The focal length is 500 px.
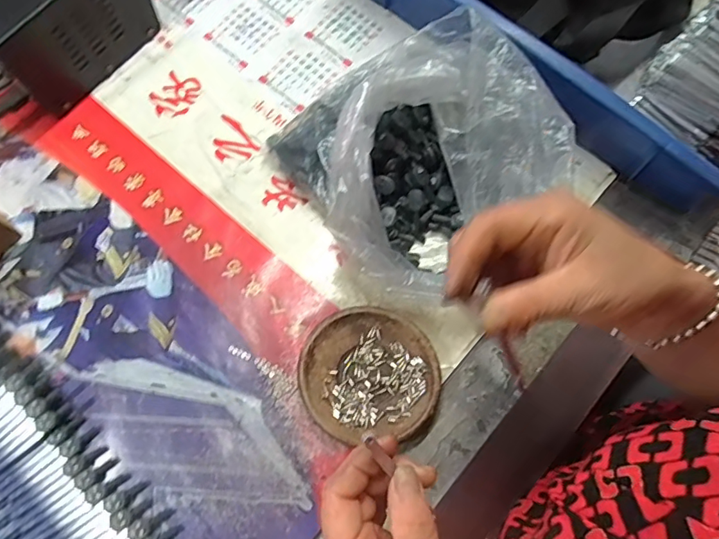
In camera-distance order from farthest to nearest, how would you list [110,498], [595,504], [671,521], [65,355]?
[65,355] > [110,498] > [595,504] > [671,521]

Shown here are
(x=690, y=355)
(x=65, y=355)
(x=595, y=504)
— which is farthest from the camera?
(x=65, y=355)

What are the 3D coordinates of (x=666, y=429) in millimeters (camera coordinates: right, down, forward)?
(173, 91, 288)

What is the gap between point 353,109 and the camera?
0.392m

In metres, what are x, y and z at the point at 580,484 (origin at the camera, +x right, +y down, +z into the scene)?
(0.133, 0.130, 0.303)

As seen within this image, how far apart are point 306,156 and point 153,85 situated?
197 millimetres

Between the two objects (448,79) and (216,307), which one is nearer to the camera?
(448,79)

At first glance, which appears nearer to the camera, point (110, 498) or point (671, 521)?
point (671, 521)

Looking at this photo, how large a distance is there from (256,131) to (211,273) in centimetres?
15.3

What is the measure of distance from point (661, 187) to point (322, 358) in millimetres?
327

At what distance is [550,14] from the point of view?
50.1 cm

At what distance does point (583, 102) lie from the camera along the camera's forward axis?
1.418 ft

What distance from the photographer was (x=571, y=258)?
26.0 centimetres

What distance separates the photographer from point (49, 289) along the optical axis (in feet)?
1.473

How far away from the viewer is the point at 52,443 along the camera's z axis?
15.81 inches

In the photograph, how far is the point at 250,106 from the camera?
51.0 cm

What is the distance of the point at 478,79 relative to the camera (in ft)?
1.357

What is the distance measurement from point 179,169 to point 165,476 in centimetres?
28.6

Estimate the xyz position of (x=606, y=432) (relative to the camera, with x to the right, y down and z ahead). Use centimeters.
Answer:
(20.5, 13.6, 42.0)

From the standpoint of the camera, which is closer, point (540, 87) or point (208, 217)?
point (540, 87)

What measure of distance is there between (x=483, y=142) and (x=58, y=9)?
1.288 ft

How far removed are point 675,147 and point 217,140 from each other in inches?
15.69

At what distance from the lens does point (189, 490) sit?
397 mm
